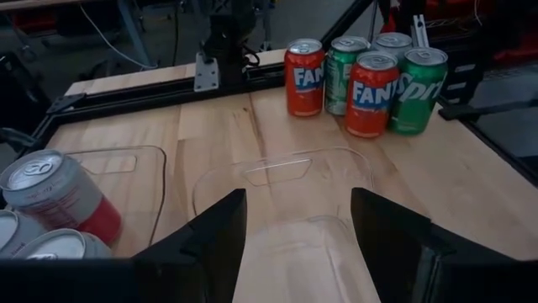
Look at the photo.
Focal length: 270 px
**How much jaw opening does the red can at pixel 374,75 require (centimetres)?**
Approx. 6.3 centimetres

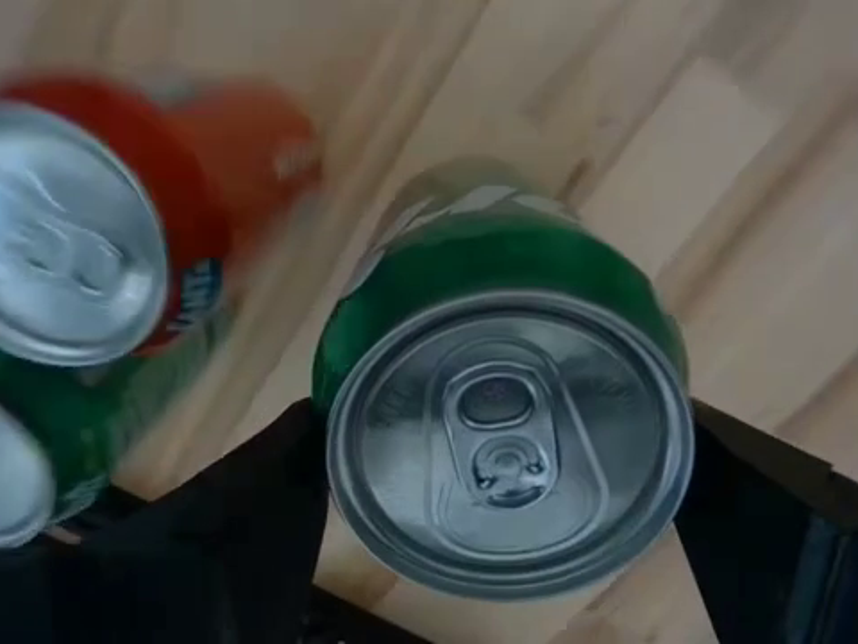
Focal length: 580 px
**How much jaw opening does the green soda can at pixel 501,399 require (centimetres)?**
Approx. 6.1 centimetres

